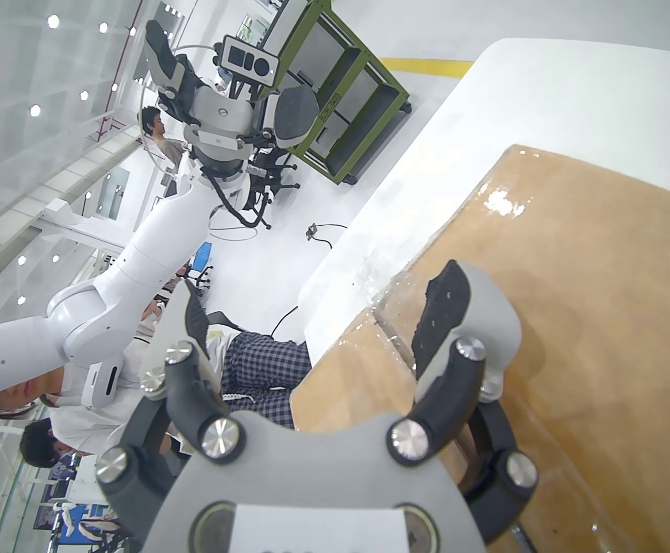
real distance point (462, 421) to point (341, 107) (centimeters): 179.7
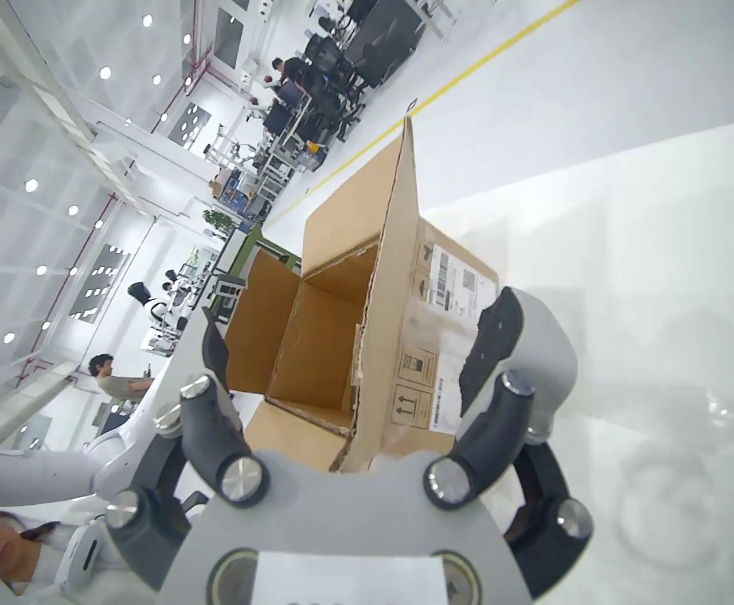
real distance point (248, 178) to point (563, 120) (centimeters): 581.4
